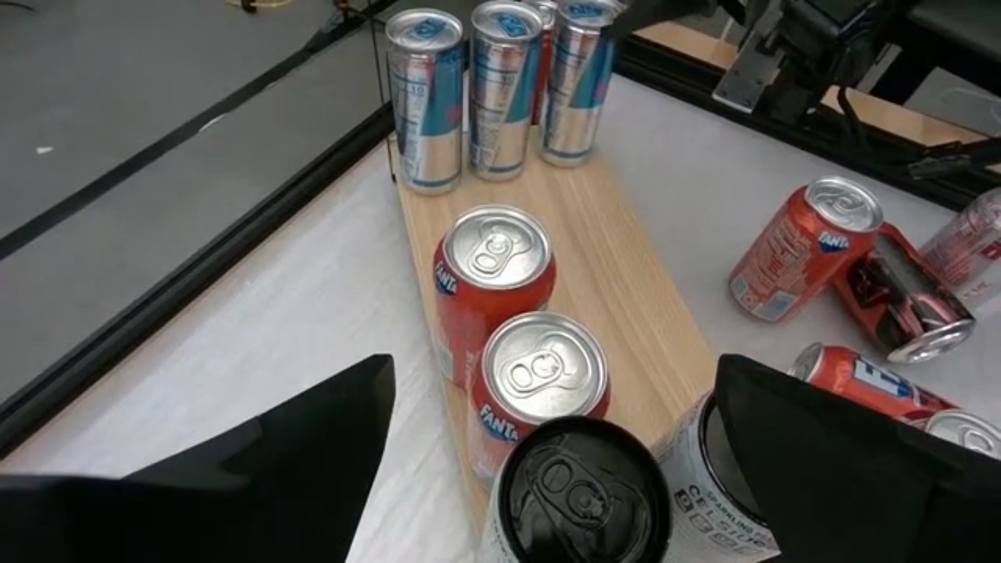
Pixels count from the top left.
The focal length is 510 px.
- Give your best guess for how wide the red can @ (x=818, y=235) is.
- ~6.1 centimetres.
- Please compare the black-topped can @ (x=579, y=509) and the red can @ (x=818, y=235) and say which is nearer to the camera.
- The black-topped can.
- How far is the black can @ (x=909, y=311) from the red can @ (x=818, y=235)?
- ~12.0 centimetres.
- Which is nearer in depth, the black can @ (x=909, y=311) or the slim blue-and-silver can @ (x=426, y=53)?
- The slim blue-and-silver can.
